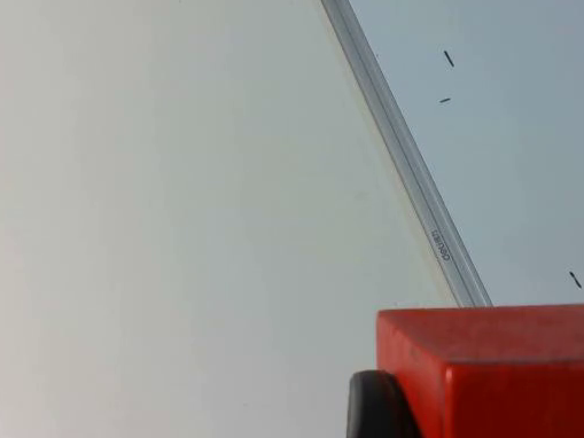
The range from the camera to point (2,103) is 52 cm.
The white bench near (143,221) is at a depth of 47 cm.
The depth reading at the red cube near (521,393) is 10 cm.
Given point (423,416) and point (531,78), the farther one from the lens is point (531,78).
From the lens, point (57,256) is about 46 cm away.
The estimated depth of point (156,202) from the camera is 48 cm.
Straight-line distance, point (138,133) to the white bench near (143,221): 7 cm.
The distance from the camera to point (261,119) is 51 cm.
